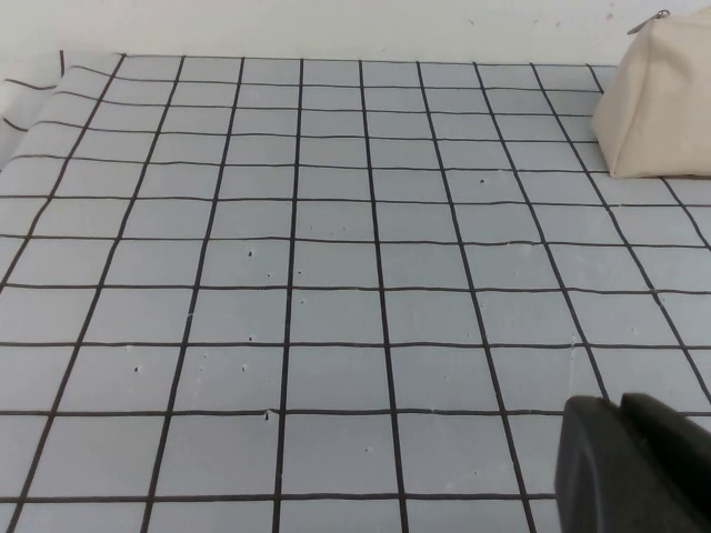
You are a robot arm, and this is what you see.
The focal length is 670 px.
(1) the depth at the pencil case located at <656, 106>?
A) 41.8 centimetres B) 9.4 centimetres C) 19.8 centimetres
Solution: A
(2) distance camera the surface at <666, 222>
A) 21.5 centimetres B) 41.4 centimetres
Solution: B
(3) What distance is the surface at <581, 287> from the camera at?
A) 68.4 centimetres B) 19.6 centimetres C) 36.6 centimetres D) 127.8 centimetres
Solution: C
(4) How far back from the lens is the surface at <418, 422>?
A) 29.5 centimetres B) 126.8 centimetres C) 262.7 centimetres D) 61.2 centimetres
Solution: A
